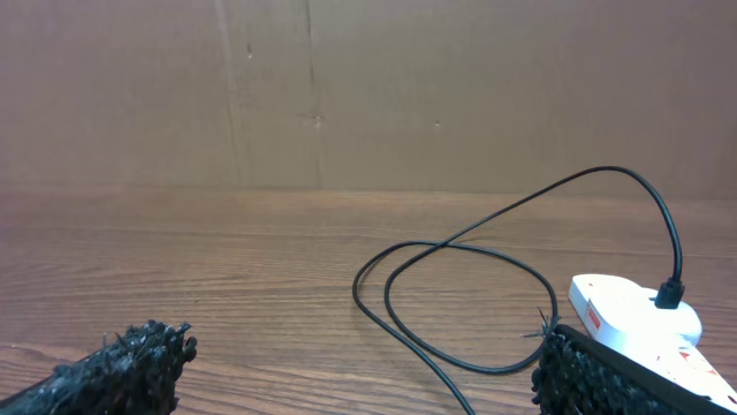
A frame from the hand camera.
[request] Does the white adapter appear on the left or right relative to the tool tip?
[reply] right
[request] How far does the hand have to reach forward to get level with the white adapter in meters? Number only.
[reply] 0.13
